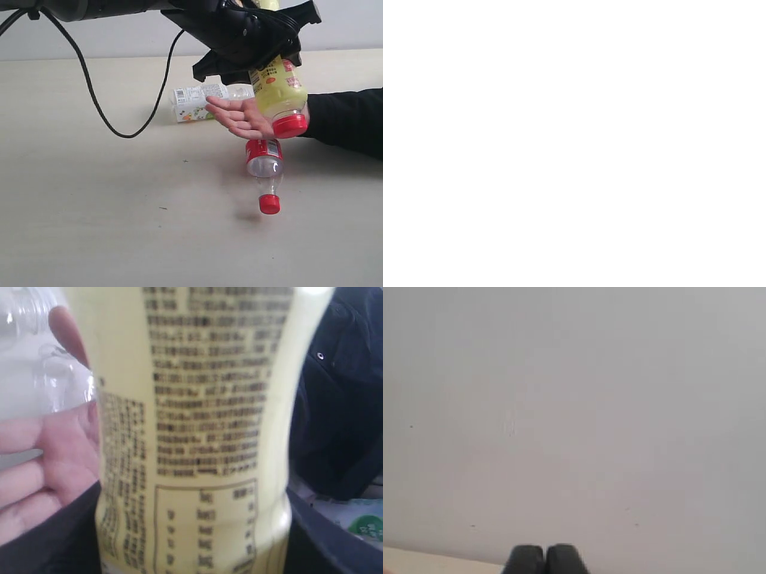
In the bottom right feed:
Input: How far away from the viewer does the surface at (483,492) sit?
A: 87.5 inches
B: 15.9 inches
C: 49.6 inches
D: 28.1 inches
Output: D
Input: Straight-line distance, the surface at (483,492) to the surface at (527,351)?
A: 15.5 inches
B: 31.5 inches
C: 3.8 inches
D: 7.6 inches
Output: D
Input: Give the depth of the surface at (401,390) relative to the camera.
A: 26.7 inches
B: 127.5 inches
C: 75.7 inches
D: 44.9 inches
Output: A
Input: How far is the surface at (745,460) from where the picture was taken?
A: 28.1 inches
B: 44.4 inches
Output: A
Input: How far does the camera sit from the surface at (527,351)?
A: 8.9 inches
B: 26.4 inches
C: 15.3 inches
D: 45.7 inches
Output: B
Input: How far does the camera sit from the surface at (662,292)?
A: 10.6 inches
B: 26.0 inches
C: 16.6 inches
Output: B
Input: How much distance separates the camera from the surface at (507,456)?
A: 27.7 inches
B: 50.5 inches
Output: A
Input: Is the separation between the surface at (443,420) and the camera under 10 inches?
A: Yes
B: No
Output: B
